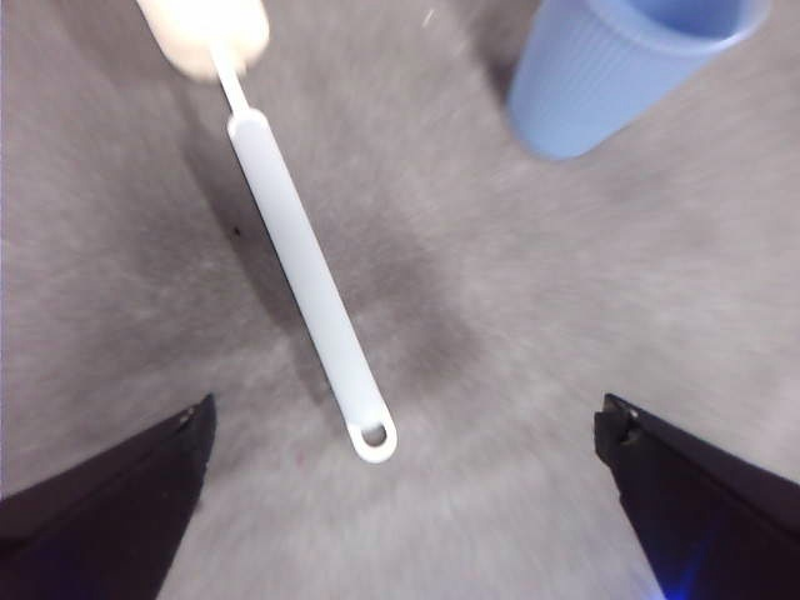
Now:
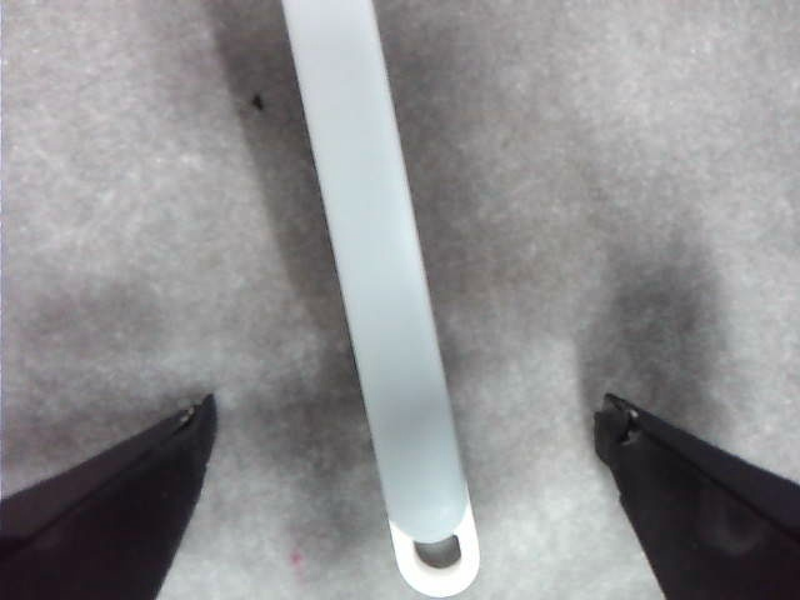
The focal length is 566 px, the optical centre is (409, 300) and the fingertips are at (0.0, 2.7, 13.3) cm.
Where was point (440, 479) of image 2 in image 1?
[368, 393]
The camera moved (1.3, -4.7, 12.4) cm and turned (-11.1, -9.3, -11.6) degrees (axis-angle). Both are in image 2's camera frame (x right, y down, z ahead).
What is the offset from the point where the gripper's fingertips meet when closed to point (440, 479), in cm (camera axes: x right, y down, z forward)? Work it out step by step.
Match in image 1: (368, 393)
Lens distortion: small
Corrected for the turn = (368, 393) rotated by (11.1, 9.3, 11.6) degrees = (453, 282)
Parallax in y = 282 − 479 = -197 px
Pixels from centre = 282 − 300 = -18 px
Depth = (focal length × move down − pixels from centre × move ahead) ÷ parallax = (566 × (-4.7) − (-18) × 12.4) ÷ (-197) = (-2660.2 − (-223.2)) ÷ (-197) = -2437 ÷ (-197) = 12.4 cm
Right of the camera = (x − centre x) × depth ÷ focal length = (440 − 409) × 12.4 ÷ 566 = 0.7 cm
Down from the camera = (y − centre y) × depth ÷ focal length = (479 − 300) × 12.4 ÷ 566 = 3.9 cm
Offset = (right, down, depth) − fingertips = (0.7, 3.9, 12.4) − (0.0, 2.7, 13.3) = (0.7, 1.2, -0.9) cm
If I closed now, would that point be between the fingertips? yes
